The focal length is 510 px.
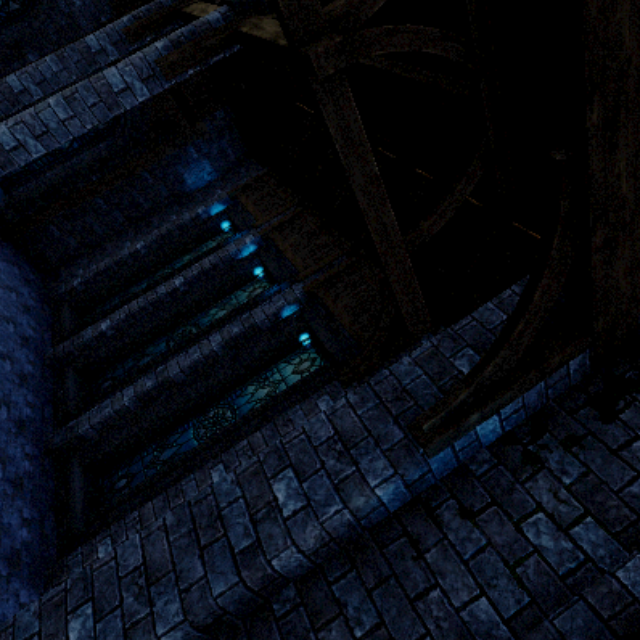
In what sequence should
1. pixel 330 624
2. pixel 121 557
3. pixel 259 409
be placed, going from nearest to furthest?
1. pixel 330 624
2. pixel 121 557
3. pixel 259 409

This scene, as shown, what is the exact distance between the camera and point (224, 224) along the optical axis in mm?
14826

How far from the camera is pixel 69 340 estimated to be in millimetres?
12748

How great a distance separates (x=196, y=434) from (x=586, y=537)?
7846 mm

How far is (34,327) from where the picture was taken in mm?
13265

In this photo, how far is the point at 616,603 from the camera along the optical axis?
7.09 feet

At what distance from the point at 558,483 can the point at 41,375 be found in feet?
38.6

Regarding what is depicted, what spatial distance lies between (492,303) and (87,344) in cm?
1105

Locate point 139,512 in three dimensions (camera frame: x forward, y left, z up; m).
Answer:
(8.09, 2.74, -2.98)

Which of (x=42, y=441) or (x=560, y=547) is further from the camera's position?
(x=42, y=441)

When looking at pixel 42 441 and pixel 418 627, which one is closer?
pixel 418 627

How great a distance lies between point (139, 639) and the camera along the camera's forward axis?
3.03 metres

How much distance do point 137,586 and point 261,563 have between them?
0.86 metres

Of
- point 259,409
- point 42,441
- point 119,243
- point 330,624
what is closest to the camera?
point 330,624

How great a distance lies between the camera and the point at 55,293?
14.9 m

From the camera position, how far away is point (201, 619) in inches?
118

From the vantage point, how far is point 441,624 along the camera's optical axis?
2663mm

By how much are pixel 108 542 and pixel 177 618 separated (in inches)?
222

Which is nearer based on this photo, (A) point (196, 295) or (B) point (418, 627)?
(B) point (418, 627)

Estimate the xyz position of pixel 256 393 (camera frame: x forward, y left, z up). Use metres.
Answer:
(9.68, 1.13, -1.39)

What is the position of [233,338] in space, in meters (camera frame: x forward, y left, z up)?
(10.38, 1.64, -0.40)

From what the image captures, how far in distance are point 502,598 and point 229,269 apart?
11.0 metres

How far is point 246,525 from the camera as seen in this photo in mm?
3280
